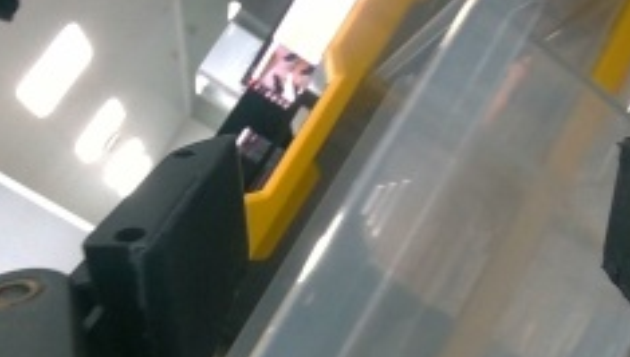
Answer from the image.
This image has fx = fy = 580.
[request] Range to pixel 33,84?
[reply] 80.0 inches, roughly.
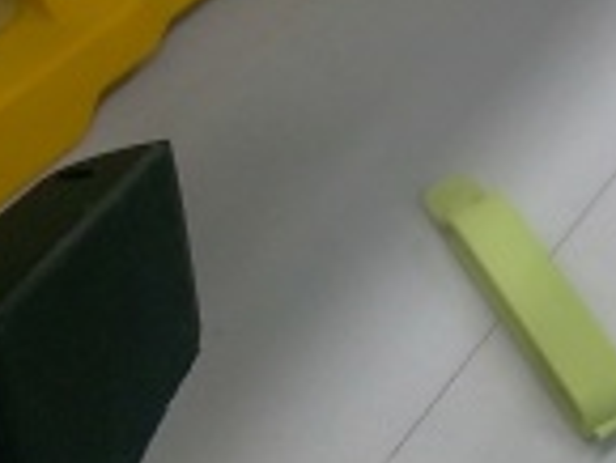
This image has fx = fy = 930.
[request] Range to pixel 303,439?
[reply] 7.0 inches, roughly.
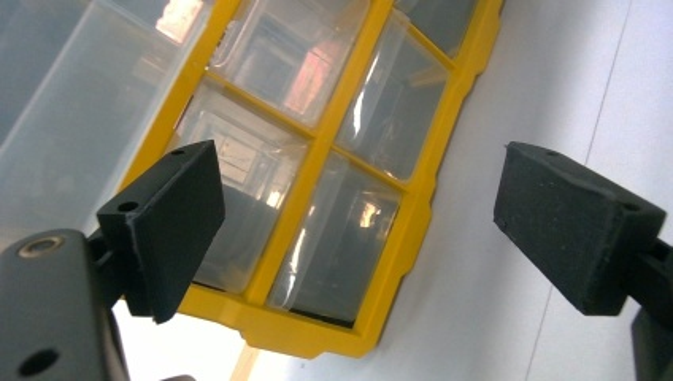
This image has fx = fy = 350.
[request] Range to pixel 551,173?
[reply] 3.1 inches, roughly.
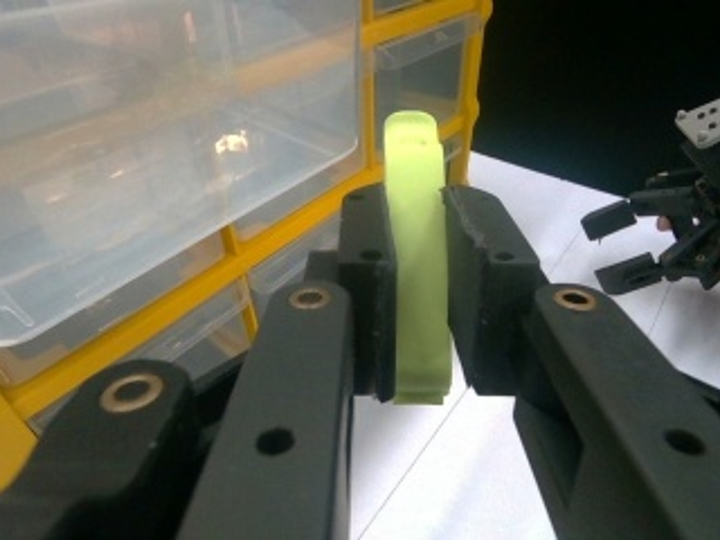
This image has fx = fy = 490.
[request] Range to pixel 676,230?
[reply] 15.2 inches, roughly.
